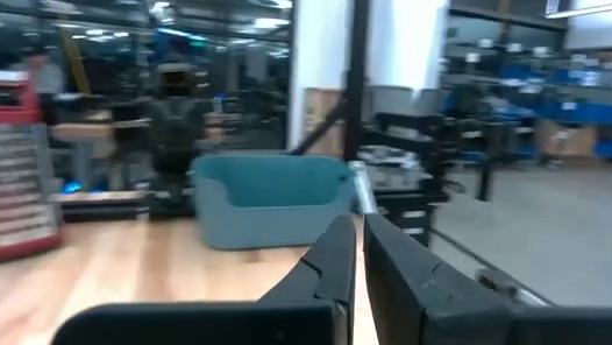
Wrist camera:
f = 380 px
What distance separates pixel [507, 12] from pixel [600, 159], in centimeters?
Roughly 270.2 cm in a straight line.
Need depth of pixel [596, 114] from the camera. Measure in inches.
Around 212.2 in.
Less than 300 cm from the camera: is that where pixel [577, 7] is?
No
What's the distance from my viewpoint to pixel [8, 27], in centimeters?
About 394.4 cm from the camera.
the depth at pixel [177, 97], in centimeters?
The depth is 69.1 cm.
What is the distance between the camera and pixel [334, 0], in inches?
185.9 in from the camera.
